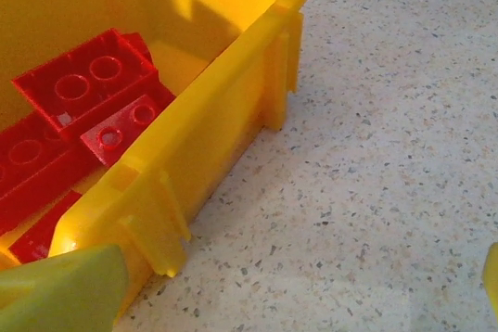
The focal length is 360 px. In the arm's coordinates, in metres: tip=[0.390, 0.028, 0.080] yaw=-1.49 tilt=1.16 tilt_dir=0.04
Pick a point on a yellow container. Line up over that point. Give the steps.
Yellow container: pixel (213, 7)
Spot straight below the gripper: (288, 324)
Gap right in the image ≈ -0.043 m
Gap up in the image ≈ 0.136 m
Image right, in the arm's axes = (cos(yaw), sin(yaw)) = (cos(-1.49), sin(-1.49)) = (0.081, -0.997)
Image up, in the arm's axes = (-sin(yaw), cos(yaw)) = (0.997, 0.081)
Move = gap right · image right + gap up · image up = -0.043 · (0.081, -0.997) + 0.136 · (0.997, 0.081) = (0.132, 0.054) m
New position = tip + move = (0.390, 0.028) + (0.132, 0.054) = (0.522, 0.082) m
Distance to move = √(0.132² + 0.054²) = 0.143 m
Already lined up (within 0.02 m)? 0.143 ≥ 0.02, so no
